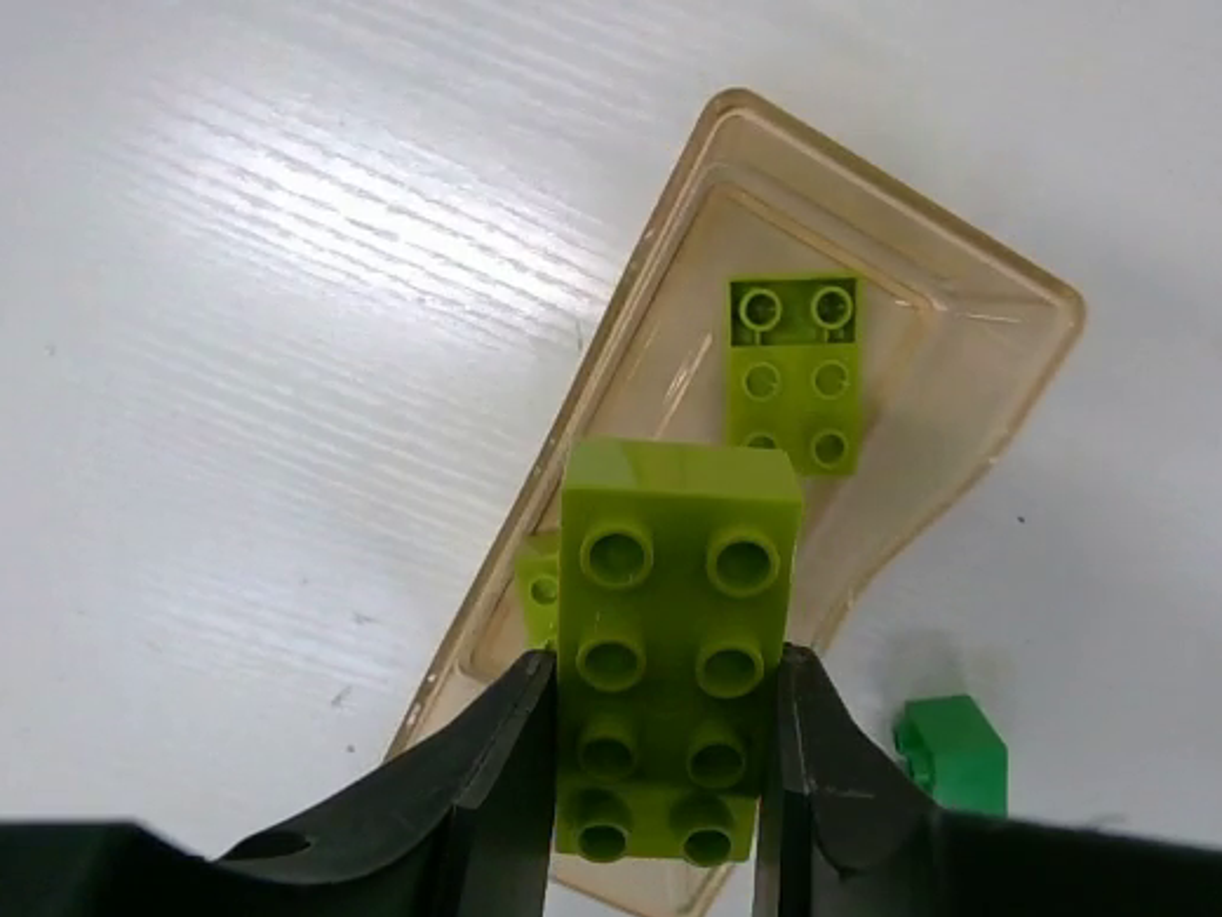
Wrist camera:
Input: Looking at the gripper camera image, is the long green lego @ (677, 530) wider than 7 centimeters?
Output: no
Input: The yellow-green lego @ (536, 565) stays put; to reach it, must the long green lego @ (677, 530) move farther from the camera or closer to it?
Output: farther
